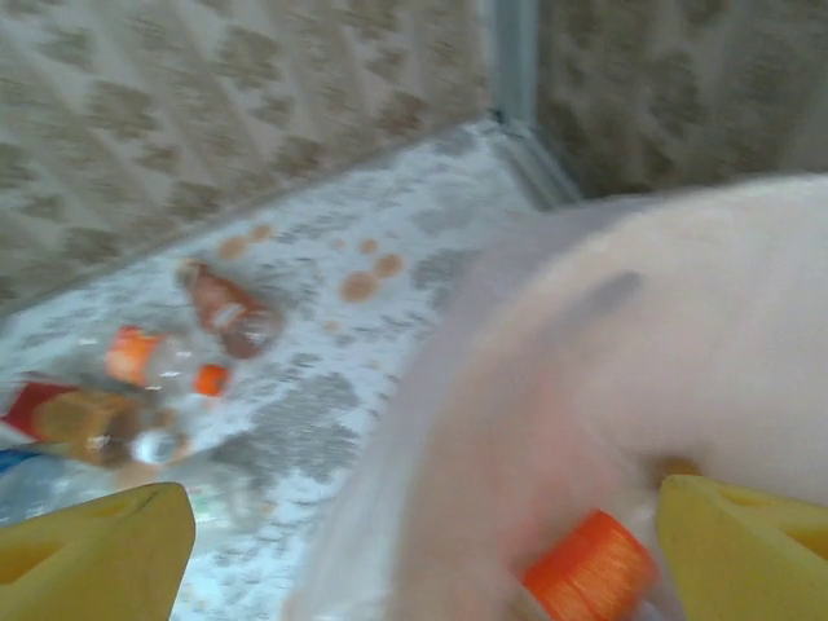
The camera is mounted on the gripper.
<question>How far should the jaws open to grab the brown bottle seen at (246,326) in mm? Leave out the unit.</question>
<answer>52</answer>
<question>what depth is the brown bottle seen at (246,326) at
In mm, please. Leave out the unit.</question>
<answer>482</answer>
